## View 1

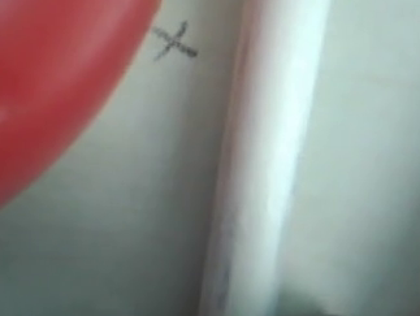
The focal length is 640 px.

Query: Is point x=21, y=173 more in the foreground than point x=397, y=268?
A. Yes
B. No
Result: A
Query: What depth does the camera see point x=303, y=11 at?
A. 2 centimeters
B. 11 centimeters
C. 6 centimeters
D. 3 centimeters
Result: B
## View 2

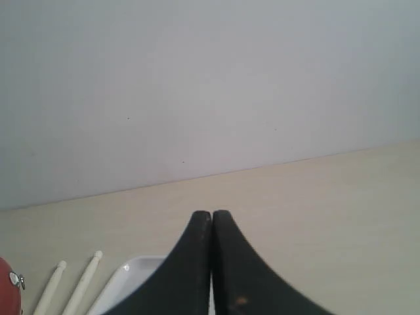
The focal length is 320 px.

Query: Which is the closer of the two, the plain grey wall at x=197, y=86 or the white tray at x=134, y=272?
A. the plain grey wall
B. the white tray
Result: B
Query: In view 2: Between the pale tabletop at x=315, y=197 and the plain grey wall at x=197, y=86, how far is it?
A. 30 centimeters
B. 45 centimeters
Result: A
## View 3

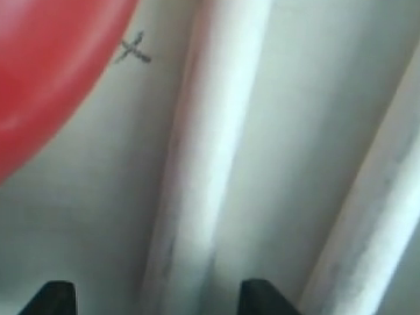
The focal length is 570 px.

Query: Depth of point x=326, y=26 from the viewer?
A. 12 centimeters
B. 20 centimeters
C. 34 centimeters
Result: A
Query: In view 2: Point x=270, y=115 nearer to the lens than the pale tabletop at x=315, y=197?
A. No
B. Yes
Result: A
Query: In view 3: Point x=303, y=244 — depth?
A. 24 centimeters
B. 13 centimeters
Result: B
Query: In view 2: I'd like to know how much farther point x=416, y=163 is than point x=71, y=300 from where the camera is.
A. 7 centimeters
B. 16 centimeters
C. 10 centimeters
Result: B
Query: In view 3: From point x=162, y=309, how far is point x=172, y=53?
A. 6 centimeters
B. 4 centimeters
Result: A
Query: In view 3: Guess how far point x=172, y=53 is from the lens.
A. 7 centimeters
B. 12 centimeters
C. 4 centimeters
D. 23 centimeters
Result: B
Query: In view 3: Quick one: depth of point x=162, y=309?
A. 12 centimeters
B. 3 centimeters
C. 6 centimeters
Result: A
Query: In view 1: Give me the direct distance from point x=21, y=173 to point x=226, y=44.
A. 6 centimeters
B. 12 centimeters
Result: A
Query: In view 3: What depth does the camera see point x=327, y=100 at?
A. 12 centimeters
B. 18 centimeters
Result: A
